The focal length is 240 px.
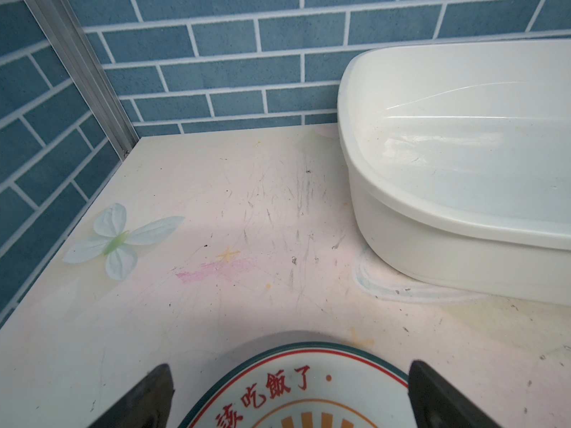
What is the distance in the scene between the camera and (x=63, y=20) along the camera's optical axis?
331mm

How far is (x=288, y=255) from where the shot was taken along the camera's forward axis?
22.8 centimetres

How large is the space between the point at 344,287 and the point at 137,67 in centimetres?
42.0

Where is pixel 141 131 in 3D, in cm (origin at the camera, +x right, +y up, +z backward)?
(-25.7, 13.6, -44.6)

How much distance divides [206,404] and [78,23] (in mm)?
466

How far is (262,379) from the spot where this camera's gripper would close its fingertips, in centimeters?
6.8

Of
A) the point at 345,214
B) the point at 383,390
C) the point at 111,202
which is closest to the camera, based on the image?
the point at 383,390

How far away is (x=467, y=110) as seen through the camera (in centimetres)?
35.5

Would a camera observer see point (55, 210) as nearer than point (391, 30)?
Yes

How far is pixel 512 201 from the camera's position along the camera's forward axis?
242 mm

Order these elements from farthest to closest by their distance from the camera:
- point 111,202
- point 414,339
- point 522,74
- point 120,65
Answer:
1. point 120,65
2. point 522,74
3. point 111,202
4. point 414,339

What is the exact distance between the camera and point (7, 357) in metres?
0.182

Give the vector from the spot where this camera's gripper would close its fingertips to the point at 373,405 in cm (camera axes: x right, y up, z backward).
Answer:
(5.2, -4.9, -4.5)

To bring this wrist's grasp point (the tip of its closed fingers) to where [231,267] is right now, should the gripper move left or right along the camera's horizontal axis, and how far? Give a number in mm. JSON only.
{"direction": "left", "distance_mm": 52}

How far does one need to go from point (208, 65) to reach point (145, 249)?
0.901ft

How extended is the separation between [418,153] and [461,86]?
126mm

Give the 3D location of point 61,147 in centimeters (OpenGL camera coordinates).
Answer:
(-31.0, 8.5, -34.5)

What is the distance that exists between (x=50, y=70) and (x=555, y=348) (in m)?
0.597

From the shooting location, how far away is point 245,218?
0.877ft

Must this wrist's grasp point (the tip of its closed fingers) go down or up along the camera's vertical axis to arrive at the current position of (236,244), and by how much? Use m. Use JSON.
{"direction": "up", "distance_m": 0.028}

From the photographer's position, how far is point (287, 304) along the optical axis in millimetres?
192

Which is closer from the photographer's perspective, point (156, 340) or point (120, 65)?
point (156, 340)

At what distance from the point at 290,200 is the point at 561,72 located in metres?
0.385

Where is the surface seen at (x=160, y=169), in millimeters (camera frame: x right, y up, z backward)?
(-179, 57, -350)

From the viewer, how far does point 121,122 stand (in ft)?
1.370

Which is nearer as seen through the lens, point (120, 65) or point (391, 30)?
point (391, 30)

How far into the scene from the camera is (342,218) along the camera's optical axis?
254 millimetres
